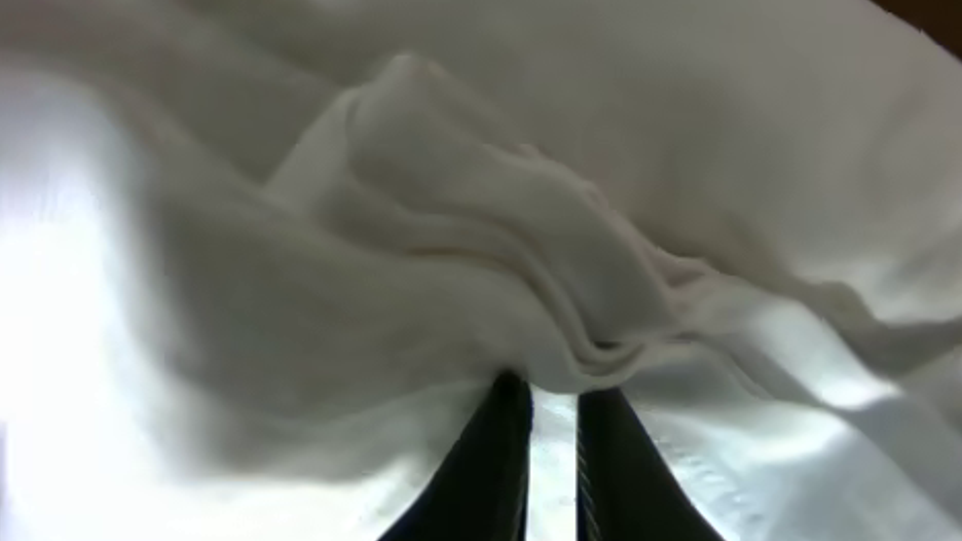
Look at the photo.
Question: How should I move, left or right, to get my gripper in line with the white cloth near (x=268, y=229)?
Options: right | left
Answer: left

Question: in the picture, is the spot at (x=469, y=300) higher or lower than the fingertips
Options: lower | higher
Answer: higher

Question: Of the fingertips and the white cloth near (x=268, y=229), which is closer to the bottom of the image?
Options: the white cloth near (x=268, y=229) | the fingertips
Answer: the fingertips

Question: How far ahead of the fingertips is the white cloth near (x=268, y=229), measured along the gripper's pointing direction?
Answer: 2.0 cm

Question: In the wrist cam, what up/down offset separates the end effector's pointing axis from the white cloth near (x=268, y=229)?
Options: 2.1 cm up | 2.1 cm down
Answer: 2.1 cm up

